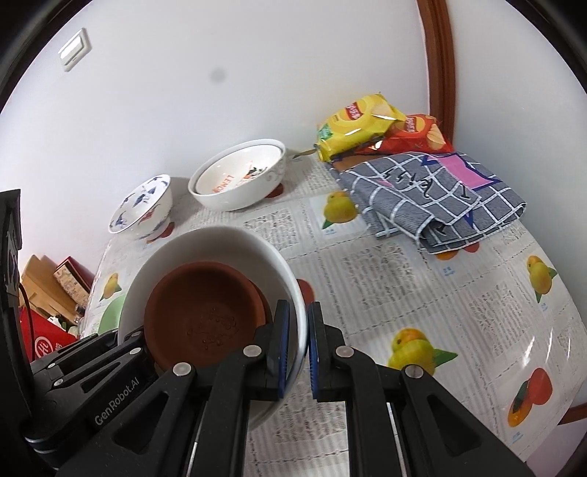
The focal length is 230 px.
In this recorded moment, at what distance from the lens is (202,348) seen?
0.12 meters

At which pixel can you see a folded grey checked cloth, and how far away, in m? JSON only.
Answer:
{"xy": [440, 194], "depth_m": 0.286}

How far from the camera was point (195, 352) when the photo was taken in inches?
4.52

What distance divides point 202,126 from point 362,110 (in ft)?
1.11

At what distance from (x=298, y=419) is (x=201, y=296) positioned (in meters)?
0.16

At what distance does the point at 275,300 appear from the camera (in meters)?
0.12

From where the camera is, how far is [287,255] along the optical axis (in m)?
0.31

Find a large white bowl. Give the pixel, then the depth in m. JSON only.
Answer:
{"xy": [221, 243], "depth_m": 0.139}

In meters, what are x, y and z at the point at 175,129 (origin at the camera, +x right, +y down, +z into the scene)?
(-0.273, -0.269, 0.399)

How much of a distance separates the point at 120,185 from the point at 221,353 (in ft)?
1.89

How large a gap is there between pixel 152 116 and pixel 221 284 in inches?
18.89

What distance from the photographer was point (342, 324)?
235 mm

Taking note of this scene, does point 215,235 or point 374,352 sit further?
point 374,352

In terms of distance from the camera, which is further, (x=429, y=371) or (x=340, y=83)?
(x=340, y=83)

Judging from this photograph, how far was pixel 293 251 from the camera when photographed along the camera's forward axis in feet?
1.03

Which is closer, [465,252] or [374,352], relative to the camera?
[374,352]

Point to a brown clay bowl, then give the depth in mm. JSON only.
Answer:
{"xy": [205, 311], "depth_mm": 129}

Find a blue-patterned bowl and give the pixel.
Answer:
(143, 208)

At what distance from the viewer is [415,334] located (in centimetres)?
20.6

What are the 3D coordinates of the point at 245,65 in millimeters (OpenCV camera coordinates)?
(-108, -379, 341)

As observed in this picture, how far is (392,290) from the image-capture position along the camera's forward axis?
0.25m
